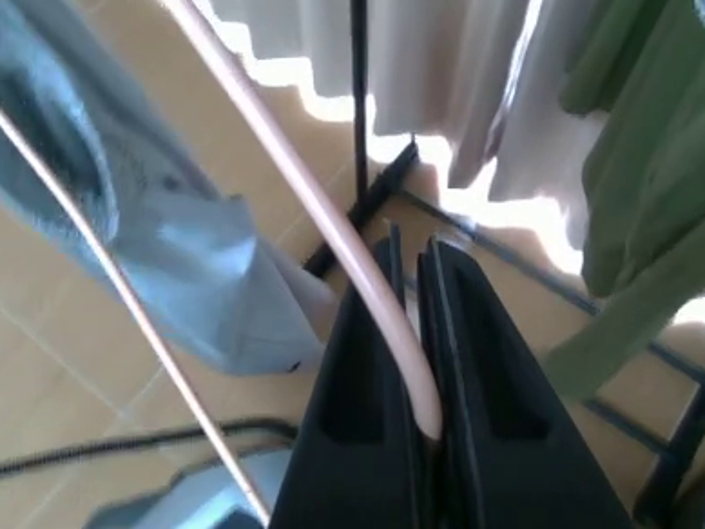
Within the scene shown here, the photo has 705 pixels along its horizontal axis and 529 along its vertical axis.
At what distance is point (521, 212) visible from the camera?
1193mm

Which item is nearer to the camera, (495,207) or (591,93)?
(591,93)

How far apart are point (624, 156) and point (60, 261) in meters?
1.063

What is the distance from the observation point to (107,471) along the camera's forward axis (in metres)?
1.056

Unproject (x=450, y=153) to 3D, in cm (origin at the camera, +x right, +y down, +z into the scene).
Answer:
(19.6, -22.1, 118.3)

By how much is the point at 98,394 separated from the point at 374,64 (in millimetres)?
799

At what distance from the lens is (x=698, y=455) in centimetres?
99.6

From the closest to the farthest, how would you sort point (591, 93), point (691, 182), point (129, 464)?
1. point (691, 182)
2. point (591, 93)
3. point (129, 464)

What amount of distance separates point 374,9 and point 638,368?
0.790 m

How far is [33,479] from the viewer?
3.475 feet

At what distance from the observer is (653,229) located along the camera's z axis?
451 millimetres

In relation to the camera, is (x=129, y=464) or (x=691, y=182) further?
(x=129, y=464)

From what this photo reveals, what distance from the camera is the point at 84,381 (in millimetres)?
1117

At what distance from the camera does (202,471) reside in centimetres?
81.6

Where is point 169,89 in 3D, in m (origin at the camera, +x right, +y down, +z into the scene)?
(-0.416, -0.399, 1.379)

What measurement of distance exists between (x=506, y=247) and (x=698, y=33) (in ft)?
2.351

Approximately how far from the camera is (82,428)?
42.75 inches

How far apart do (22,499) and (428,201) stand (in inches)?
36.98

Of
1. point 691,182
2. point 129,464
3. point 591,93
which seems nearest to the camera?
point 691,182

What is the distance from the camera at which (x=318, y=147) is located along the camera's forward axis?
129.3 centimetres

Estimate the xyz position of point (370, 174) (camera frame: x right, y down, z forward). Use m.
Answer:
(0.040, -0.189, 1.264)

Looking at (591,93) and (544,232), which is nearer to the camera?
(591,93)

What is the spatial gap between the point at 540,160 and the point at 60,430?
1.005m
